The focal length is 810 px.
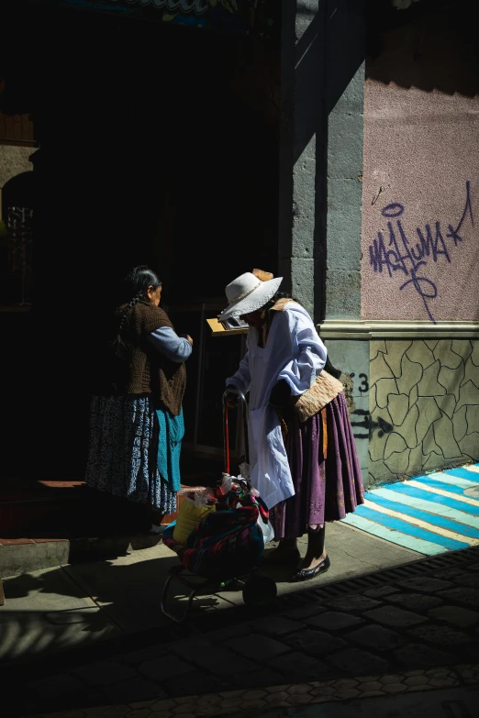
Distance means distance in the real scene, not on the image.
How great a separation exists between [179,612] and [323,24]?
4.80 metres

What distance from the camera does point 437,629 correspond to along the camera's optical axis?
13.6 ft

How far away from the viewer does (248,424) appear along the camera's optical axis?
5125 millimetres

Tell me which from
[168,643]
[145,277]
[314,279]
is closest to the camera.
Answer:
[168,643]

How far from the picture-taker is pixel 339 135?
6699mm

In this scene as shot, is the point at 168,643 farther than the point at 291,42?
No

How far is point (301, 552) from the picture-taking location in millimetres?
5617

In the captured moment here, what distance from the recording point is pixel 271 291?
4.90 metres

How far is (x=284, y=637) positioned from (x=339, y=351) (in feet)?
9.86

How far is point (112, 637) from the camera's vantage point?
431 cm

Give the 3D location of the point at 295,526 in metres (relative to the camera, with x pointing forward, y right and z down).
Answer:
(4.94, 0.34, 1.03)

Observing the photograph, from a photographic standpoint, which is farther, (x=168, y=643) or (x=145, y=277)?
(x=145, y=277)

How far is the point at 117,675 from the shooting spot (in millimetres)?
3859

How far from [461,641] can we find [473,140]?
203 inches

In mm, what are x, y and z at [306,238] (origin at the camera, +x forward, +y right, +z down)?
(6652, 556, -992)

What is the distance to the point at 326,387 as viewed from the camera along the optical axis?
4961mm

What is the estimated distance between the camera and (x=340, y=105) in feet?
22.0

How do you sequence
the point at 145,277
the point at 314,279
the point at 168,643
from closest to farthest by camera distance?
the point at 168,643 → the point at 145,277 → the point at 314,279

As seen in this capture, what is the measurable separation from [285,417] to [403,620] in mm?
1334

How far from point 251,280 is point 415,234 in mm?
2864

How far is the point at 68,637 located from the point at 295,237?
363 cm

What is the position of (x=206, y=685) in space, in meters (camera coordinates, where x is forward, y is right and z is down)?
(3.69, -0.15, 1.49)

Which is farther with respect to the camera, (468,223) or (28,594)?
(468,223)
